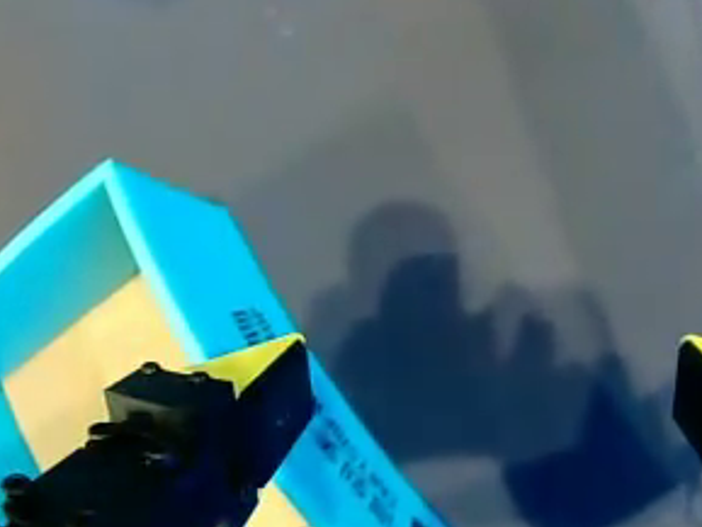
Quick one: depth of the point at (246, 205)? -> 35.4 centimetres
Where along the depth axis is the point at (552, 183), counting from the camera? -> 32.2 centimetres
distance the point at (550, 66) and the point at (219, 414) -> 33.6 centimetres
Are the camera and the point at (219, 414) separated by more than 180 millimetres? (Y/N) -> N
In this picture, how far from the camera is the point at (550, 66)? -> 32.4 centimetres
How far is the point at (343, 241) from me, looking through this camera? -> 34.3 centimetres
